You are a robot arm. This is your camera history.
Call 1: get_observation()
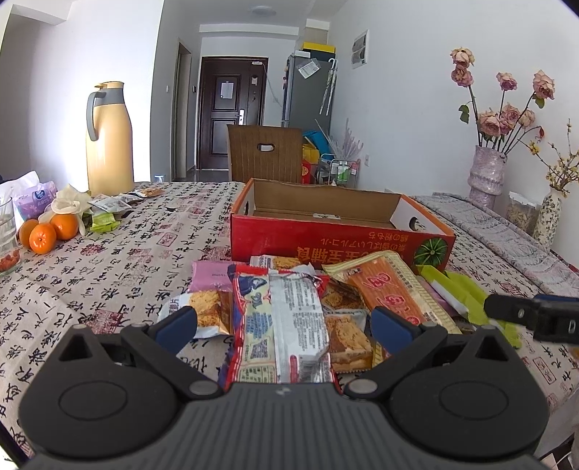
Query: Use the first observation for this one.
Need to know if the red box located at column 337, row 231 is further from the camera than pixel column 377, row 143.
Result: Nope
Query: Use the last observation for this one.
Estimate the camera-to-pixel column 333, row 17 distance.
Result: 2.70 meters
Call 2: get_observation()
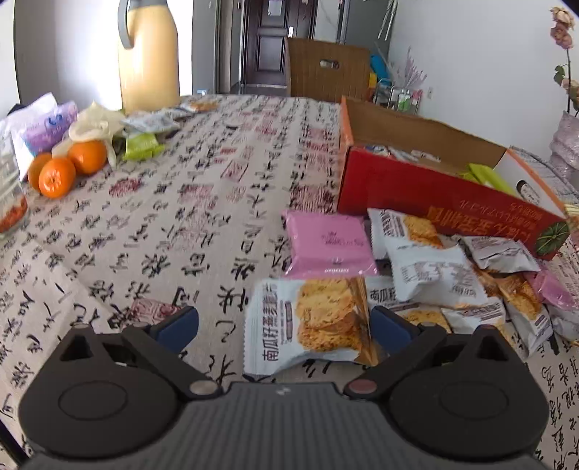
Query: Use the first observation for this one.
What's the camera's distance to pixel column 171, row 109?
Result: 2.94 meters
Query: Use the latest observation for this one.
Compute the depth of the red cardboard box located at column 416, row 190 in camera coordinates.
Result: 0.22 meters
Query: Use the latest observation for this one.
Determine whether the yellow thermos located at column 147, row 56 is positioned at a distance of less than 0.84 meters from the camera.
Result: Yep
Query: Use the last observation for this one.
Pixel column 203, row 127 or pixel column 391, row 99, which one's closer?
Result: Pixel column 203, row 127
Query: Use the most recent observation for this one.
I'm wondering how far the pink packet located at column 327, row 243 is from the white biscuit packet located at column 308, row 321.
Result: 0.07 meters
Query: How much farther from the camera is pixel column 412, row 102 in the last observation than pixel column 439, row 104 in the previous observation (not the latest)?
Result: 0.64 meters
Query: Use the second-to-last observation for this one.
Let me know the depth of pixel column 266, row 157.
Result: 1.27 meters
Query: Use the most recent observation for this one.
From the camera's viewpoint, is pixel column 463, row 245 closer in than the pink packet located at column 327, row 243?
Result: Nope
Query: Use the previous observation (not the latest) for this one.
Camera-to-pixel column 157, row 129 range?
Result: 2.55 meters
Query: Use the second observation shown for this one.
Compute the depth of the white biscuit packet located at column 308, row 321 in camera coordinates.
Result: 0.15 meters
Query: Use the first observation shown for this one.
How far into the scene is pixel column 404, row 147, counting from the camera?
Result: 1.47 meters
